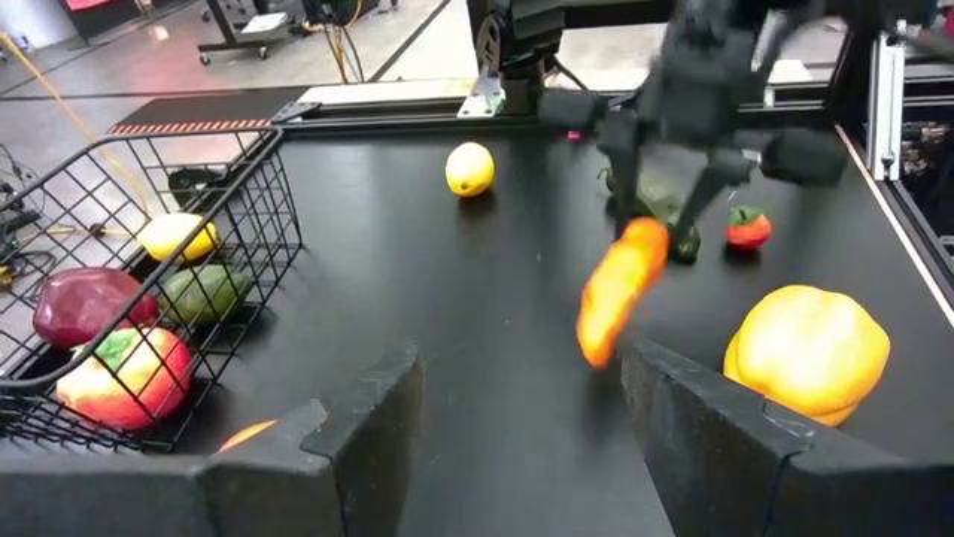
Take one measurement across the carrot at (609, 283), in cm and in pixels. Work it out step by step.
Actual span ≈ 3.1 cm
Opposite edges: (592, 273), (636, 299)
Span in pixels = √((636 - 592)² + (299 - 273)²) = 51 px
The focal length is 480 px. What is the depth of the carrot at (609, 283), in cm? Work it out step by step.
Distance from the camera = focal length · actual span / span in pixels = 480 · 3.1 / 51 = 29.2 cm
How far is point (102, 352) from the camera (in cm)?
34.2
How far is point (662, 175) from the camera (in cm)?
50.2
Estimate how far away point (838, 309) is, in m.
0.267
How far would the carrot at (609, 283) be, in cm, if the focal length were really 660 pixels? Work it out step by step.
Distance from the camera = focal length · actual span / span in pixels = 660 · 3.1 / 51 = 40.1 cm
